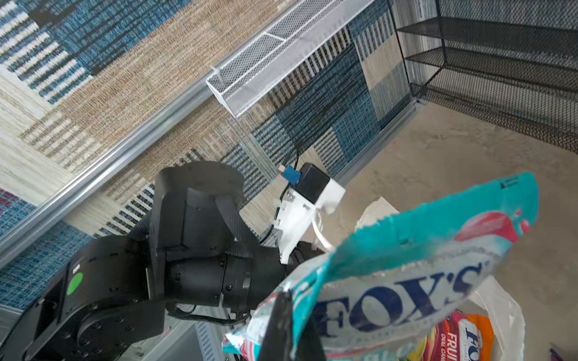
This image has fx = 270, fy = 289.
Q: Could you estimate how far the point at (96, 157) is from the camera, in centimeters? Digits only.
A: 46.2
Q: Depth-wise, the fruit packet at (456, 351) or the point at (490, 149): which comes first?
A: fruit packet at (456, 351)
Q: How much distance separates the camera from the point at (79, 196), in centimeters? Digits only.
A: 45.3
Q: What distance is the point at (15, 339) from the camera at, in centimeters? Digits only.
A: 20.8
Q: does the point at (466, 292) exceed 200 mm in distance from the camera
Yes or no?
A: no
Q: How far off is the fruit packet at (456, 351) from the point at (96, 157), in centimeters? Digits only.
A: 60.0
